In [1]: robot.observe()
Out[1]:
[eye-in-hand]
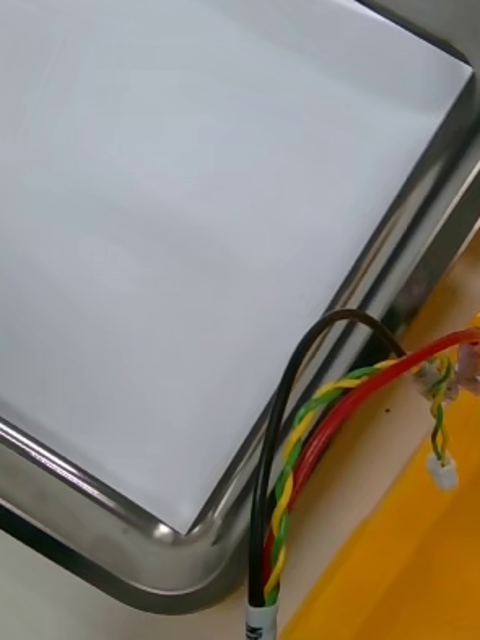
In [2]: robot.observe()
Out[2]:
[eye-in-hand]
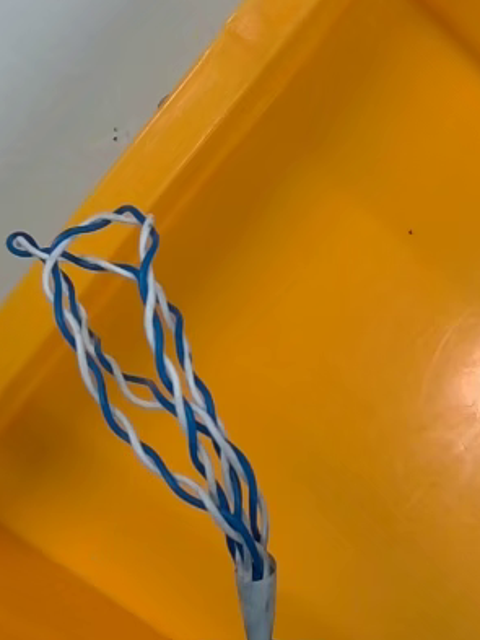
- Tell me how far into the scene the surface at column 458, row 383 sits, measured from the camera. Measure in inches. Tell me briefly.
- Depth: 10.5 inches.
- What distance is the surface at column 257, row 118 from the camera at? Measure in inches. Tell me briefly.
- Maybe 9.8 inches.
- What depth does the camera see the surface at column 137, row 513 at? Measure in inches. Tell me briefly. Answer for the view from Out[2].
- Estimated at 10.5 inches.
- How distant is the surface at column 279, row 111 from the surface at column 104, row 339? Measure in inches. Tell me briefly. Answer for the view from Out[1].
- About 4.4 inches, straight-line.
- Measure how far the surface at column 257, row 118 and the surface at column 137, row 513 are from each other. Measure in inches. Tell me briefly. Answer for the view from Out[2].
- The distance is about 6.6 inches.
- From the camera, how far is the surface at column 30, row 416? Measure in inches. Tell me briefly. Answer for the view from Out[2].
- 10.2 inches, roughly.
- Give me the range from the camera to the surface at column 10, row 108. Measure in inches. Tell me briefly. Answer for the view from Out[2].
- Looks like 9.7 inches.
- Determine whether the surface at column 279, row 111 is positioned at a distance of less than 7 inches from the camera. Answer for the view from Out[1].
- Nope.
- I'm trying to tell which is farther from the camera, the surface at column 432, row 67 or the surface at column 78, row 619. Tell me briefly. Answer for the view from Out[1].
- That would be the surface at column 78, row 619.
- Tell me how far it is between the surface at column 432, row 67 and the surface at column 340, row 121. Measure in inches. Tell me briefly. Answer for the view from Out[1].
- 1.4 inches or so.
